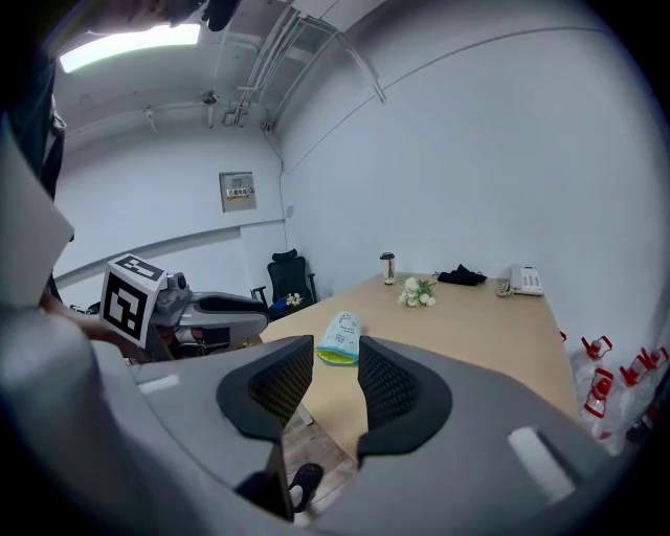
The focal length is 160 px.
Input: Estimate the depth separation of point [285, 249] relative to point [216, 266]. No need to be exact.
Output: roughly 2 feet
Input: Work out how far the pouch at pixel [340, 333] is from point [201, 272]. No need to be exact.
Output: roughly 7 feet
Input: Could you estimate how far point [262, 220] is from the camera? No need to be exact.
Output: roughly 7 feet
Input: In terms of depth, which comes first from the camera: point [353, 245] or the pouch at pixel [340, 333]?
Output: the pouch at pixel [340, 333]
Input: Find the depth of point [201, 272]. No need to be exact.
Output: roughly 6 feet
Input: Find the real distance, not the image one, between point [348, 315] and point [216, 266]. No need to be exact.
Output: roughly 7 feet
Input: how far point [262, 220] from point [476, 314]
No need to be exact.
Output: roughly 8 feet
